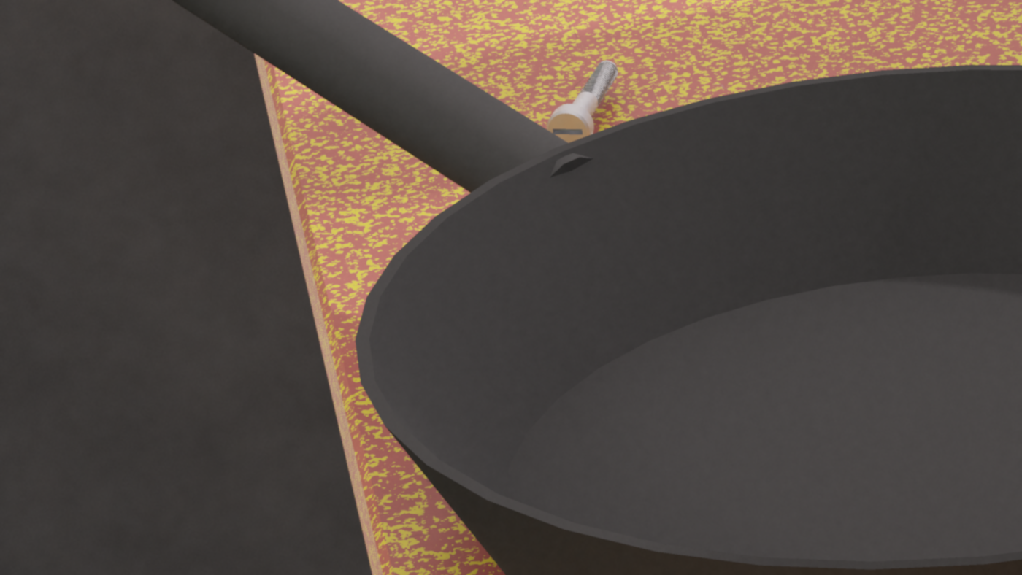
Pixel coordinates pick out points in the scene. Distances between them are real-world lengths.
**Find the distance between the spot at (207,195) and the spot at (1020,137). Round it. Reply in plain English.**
My estimate is 4 feet.

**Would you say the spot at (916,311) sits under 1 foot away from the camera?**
No

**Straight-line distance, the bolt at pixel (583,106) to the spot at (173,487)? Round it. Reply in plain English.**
Roughly 3 feet.

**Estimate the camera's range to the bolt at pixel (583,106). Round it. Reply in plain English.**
I'd estimate 4 feet.

